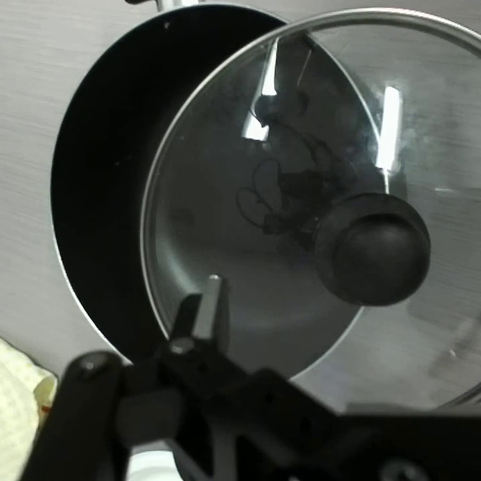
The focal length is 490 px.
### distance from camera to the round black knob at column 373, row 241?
233 mm.

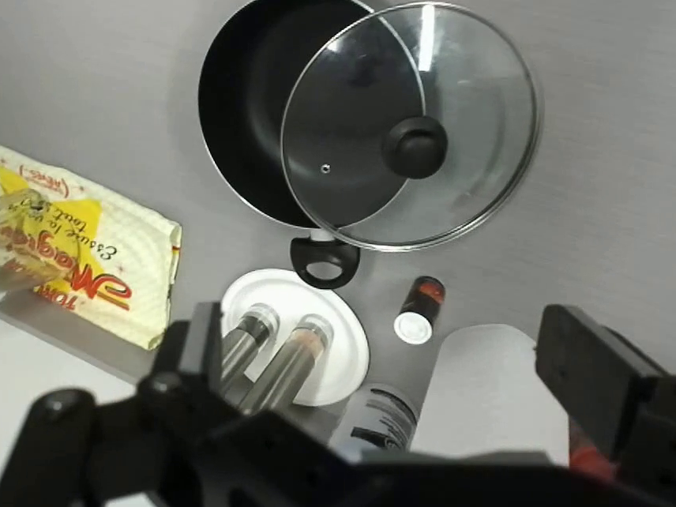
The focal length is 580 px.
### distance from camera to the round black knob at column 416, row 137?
514 mm.

